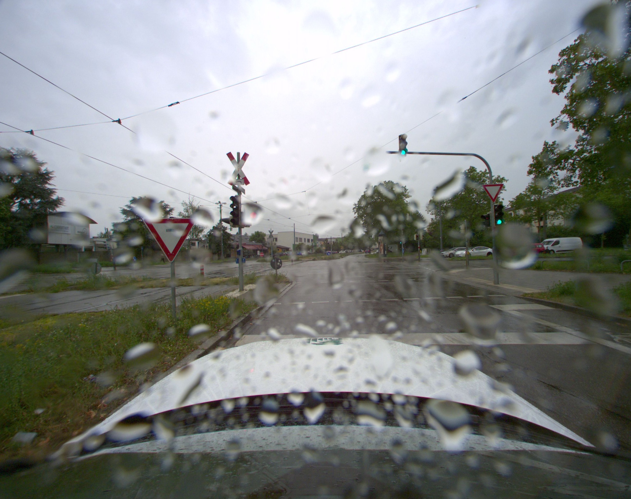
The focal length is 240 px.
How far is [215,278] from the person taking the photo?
12668 millimetres

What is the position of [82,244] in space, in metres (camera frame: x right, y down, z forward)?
(-46.25, -0.59, 46.04)

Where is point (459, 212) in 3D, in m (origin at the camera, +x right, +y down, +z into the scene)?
(25.22, -6.43, 42.66)

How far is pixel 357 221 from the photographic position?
53.5m

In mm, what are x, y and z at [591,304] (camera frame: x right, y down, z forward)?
(6337, 1300, 5505)

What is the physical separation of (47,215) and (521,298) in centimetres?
5894

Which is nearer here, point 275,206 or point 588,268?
point 275,206

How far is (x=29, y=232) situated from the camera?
1395 inches

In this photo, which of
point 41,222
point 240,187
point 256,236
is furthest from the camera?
point 256,236

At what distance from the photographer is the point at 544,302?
6.31m

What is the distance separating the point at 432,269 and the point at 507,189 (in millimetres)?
30882

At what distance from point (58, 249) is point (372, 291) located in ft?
196

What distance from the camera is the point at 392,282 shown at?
1047 cm

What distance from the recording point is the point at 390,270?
1586 centimetres

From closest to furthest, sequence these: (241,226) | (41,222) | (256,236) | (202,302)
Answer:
(202,302) → (241,226) → (41,222) → (256,236)

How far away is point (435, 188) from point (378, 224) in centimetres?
3927

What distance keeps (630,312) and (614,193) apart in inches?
2320

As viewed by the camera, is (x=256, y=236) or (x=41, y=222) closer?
(x=41, y=222)

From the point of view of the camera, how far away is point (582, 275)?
32.2ft

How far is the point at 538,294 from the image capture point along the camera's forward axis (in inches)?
274

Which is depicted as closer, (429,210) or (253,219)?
(253,219)

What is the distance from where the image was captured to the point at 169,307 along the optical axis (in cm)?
570

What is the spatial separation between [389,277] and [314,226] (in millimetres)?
24717
